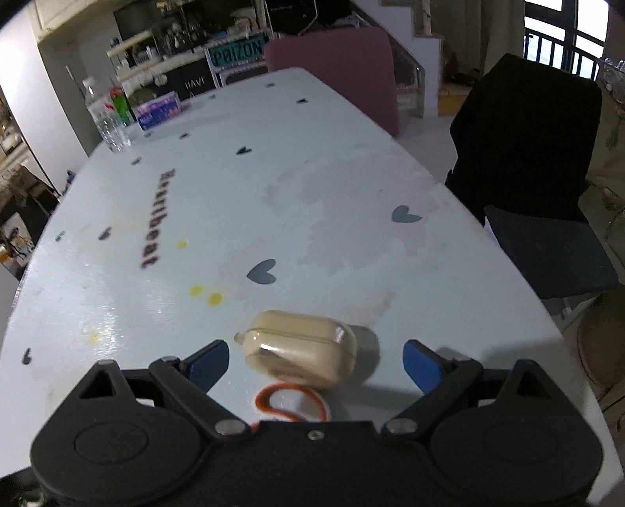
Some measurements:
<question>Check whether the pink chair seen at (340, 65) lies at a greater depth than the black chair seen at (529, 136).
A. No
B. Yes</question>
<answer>B.</answer>
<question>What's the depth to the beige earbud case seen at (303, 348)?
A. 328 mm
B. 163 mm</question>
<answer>B.</answer>
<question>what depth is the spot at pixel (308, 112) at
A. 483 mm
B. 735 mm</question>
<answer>A.</answer>
